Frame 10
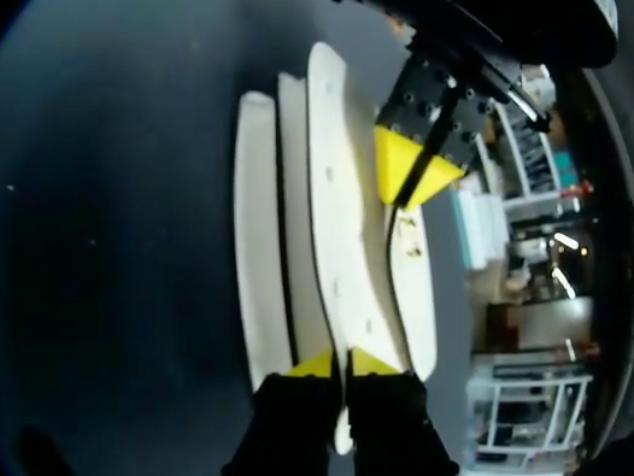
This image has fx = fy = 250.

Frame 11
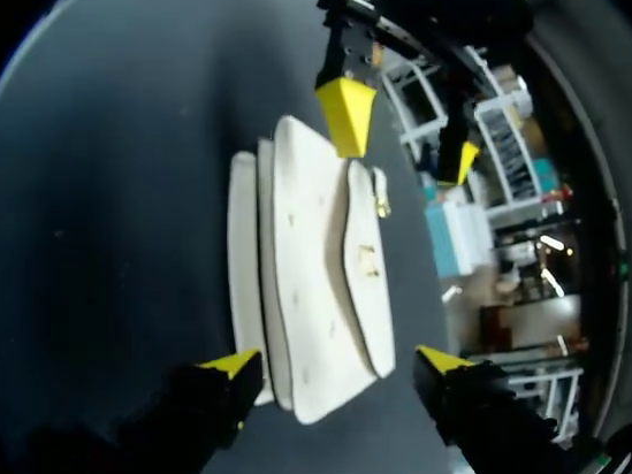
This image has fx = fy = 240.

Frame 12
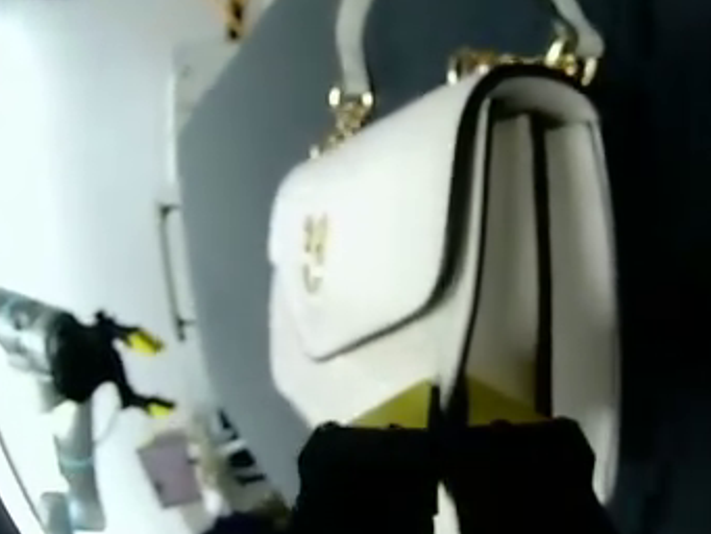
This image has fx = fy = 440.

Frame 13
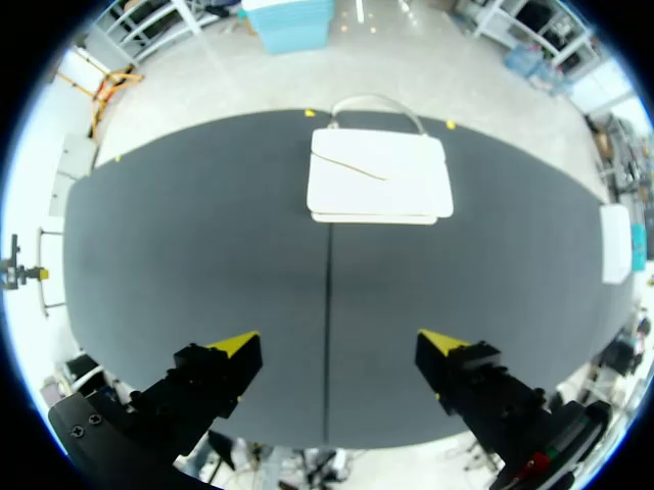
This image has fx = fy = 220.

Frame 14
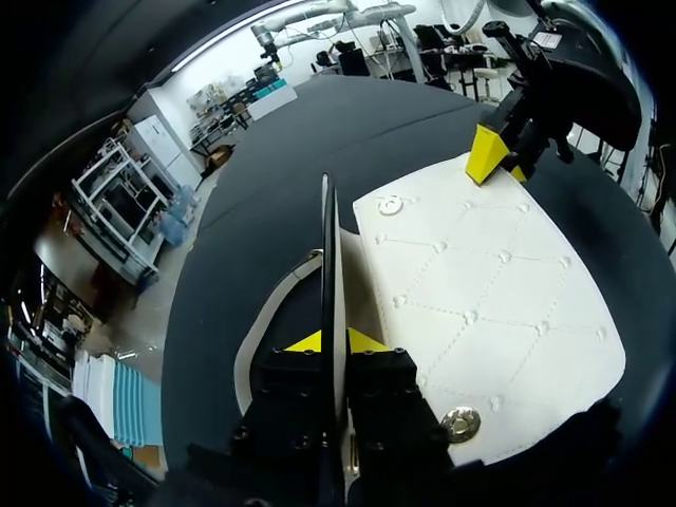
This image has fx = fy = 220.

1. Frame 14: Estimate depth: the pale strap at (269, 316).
About 0.205 m.
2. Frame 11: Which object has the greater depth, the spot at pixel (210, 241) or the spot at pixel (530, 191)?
The spot at pixel (530, 191) is farther.
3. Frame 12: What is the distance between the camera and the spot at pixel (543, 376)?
0.116 m.
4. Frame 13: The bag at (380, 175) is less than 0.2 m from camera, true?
No
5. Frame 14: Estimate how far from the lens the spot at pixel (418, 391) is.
About 0.068 m from the camera.
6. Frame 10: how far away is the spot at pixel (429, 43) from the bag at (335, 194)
It's about 0.097 m.
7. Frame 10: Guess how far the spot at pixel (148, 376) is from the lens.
Close to 0.081 m.
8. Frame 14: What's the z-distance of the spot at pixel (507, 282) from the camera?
I'd say 0.090 m.
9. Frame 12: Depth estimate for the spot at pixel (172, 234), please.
Depth: 2.680 m.
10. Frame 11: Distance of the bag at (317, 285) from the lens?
It's about 0.145 m away.
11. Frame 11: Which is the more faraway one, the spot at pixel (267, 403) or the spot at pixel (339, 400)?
The spot at pixel (267, 403).
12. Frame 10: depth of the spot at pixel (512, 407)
Around 1.867 m.
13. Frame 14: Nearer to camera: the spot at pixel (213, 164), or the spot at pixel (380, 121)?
The spot at pixel (380, 121) is in front.
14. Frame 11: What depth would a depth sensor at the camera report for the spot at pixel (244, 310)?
Around 0.155 m.
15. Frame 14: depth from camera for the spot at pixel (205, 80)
Depth: 3.154 m.
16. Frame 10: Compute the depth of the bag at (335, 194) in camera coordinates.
Its depth is about 0.113 m.
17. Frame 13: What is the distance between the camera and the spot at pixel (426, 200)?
Somewhere near 0.266 m.
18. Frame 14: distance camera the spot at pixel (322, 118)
The camera is 0.560 m from the spot at pixel (322, 118).
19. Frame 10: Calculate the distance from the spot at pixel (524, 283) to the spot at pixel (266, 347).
It's about 4.218 m.
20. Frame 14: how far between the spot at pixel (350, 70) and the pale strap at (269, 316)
The distance is about 4.380 m.
